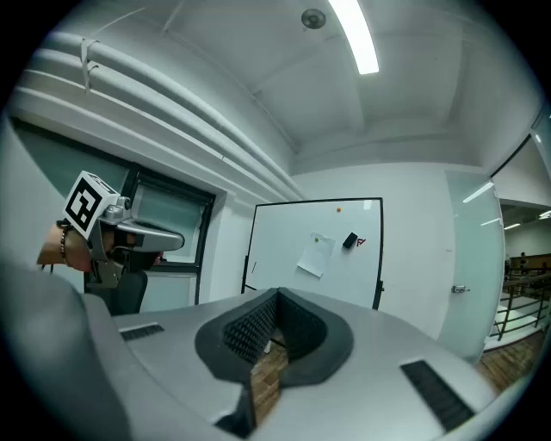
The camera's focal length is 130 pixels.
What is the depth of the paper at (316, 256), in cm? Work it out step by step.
True size ≈ 30.3 cm
Edge pixels: (310, 272), (325, 236)
Size in the image = sqrt((325 - 310)^2 + (272 - 236)^2) = 39 px
Depth = focal length * true size / size in the image = 130 * 30.3 / 39 = 101.0 cm
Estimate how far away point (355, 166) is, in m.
1.632
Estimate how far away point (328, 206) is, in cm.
100.0
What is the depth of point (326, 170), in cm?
186.9
